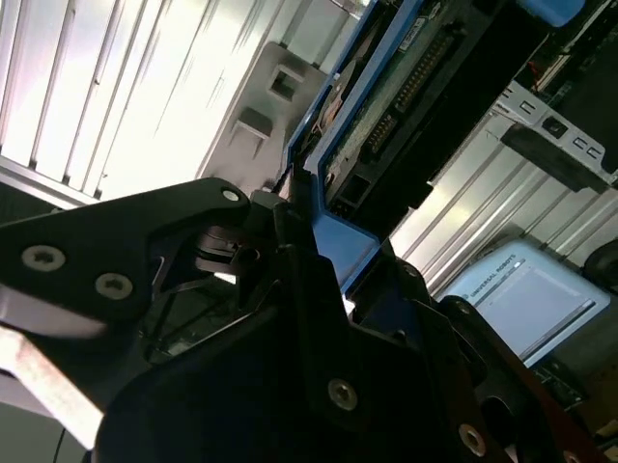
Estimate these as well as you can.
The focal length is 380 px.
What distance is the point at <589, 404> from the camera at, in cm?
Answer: Close to 182.4cm.
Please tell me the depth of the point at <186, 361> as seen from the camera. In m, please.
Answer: Its depth is about 0.066m.
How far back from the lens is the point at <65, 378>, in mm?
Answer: 62mm.
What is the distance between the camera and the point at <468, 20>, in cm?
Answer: It's roughly 10.5cm from the lens.
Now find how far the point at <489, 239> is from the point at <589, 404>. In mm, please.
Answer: Straight line: 1898mm.
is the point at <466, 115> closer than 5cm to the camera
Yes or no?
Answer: no
